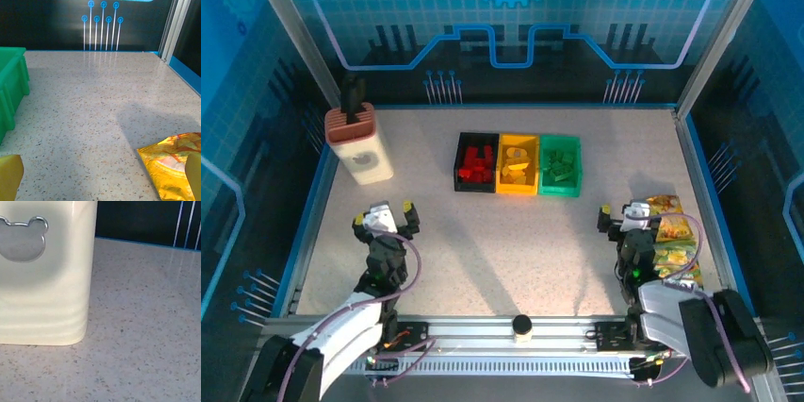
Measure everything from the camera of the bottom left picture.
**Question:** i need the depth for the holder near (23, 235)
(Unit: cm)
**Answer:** 25.3 cm

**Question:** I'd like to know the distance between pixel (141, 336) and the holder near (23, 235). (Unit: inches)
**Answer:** 6.7 in

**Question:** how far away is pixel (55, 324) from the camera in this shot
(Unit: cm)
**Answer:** 31.1 cm

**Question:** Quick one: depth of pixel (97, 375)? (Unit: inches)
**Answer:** 11.7 in

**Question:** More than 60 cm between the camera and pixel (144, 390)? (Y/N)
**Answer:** N

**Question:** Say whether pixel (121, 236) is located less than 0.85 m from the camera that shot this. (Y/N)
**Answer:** Y

